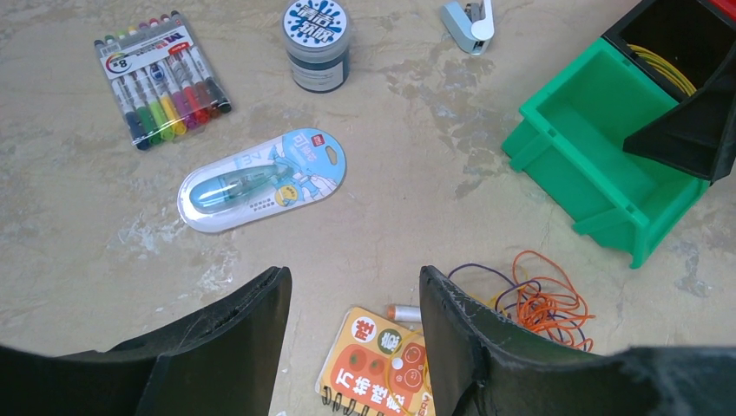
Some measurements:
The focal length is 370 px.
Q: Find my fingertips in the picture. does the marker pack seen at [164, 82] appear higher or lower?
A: Higher.
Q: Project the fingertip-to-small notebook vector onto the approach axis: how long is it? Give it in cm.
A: 2.0 cm.
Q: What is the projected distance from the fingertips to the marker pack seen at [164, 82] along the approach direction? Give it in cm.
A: 27.8 cm.
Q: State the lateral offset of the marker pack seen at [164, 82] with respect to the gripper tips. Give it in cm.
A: 21.0 cm left.
